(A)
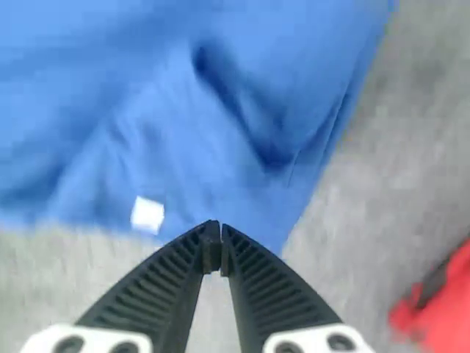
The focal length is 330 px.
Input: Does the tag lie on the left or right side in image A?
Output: left
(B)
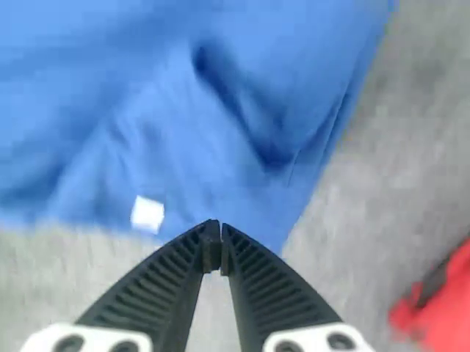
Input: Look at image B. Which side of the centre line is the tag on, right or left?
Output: left
